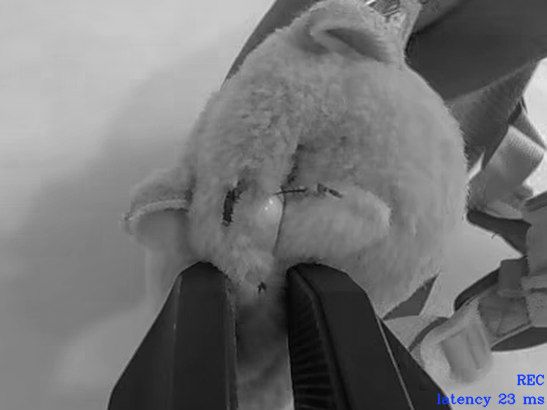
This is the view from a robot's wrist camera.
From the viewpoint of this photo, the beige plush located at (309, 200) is 9 centimetres away.
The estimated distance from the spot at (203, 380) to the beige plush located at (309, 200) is 4 centimetres.
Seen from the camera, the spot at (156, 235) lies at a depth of 10 centimetres.
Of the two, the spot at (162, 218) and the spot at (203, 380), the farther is the spot at (162, 218).
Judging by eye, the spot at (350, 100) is 9 centimetres from the camera.
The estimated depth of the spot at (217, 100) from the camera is 10 centimetres.
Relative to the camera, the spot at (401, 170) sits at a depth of 10 centimetres.
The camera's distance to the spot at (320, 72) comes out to 9 centimetres.
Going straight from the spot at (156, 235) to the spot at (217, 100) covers 3 centimetres.
